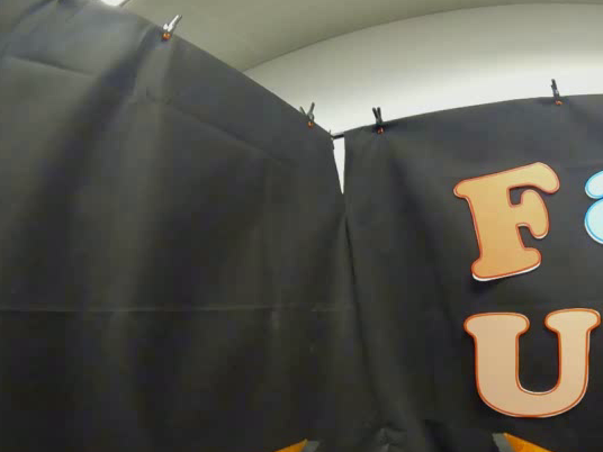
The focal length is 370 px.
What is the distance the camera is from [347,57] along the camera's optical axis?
183.8cm

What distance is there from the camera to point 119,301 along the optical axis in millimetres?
464

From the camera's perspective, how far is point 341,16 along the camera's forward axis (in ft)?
6.060

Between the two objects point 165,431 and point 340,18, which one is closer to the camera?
point 165,431

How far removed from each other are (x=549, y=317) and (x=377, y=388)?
0.486 metres

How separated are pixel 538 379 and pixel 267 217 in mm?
765

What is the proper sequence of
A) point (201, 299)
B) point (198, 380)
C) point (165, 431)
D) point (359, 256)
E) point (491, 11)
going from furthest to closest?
1. point (491, 11)
2. point (359, 256)
3. point (201, 299)
4. point (198, 380)
5. point (165, 431)

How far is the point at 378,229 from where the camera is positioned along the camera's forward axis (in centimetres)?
99.3

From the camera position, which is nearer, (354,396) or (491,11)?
(354,396)

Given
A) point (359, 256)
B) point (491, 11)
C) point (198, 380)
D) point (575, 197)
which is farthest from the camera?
point (491, 11)

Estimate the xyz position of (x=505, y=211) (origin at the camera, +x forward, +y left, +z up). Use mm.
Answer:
(813, -514, 55)

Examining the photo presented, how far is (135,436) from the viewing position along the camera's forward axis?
389 mm

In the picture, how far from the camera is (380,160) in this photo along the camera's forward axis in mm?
1071

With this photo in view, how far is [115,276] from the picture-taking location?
1.541ft

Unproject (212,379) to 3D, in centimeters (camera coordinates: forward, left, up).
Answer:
(53.9, 16.4, -27.5)

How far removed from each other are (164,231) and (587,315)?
0.891 meters

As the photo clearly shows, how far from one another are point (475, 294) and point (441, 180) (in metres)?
0.374

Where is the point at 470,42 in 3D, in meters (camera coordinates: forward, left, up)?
(1.413, -0.719, 1.066)

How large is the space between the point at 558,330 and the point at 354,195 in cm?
69.9

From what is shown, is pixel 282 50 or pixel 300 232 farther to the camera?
pixel 282 50

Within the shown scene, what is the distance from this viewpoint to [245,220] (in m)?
0.721

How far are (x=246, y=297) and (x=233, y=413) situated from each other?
241 millimetres

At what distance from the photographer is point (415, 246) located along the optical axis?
3.089 feet
